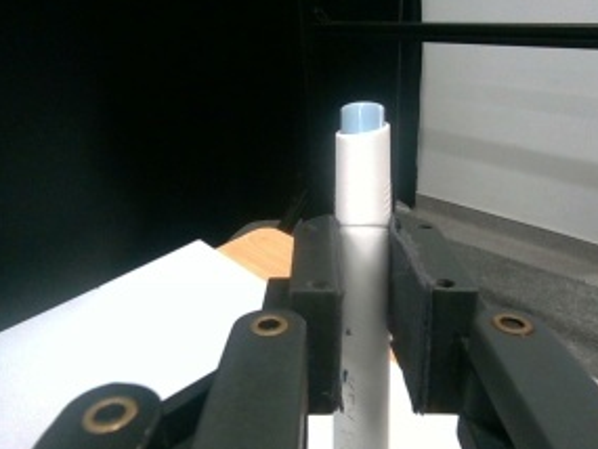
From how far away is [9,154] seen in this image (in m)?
0.645

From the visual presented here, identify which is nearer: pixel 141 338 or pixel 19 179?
pixel 141 338

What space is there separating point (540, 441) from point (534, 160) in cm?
161.7

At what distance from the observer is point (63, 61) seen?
67.1cm

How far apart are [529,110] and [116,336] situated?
1.416m

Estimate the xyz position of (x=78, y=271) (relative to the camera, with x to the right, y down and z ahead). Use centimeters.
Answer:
(-36.5, 7.9, 77.5)

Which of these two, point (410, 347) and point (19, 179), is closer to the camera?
point (410, 347)

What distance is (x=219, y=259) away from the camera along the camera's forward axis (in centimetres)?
51.0

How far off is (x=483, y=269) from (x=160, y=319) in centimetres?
129.0

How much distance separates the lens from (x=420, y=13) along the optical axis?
1.398m

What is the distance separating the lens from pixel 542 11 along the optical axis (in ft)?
4.163

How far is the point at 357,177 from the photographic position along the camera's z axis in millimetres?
94

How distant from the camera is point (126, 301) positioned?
0.457m

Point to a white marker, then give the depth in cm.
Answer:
[364,261], 9.4 cm

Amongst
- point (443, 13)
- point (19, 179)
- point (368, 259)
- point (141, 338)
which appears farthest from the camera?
point (443, 13)

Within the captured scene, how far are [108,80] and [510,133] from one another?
125.8 cm

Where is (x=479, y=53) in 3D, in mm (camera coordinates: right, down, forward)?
(588, -557, 1454)

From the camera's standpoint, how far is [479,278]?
144.9cm
